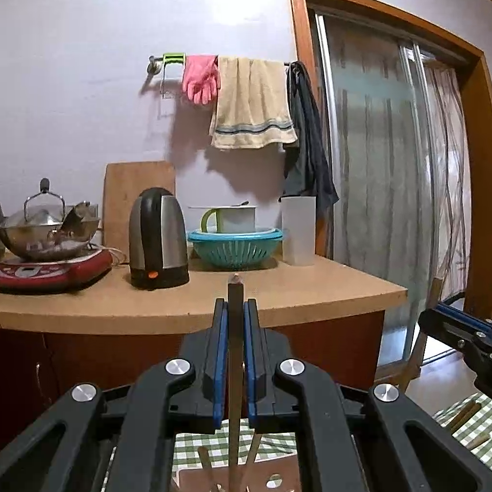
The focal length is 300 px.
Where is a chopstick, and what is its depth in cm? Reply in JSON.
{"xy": [210, 471], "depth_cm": 20.8}
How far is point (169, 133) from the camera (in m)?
1.044
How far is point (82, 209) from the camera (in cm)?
52.3
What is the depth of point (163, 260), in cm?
66.9
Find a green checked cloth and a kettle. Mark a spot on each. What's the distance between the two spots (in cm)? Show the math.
Green checked cloth: at (186, 458), depth ≈ 37.7 cm
Kettle: at (156, 226), depth ≈ 65.5 cm
Gap in the image plane ≈ 38.5 cm
Depth gap = 65.5 − 37.7 = 27.8 cm
Distance = √(gap in the image plane² + depth gap²) = √(38.5² + 27.8²) = 47.5 cm
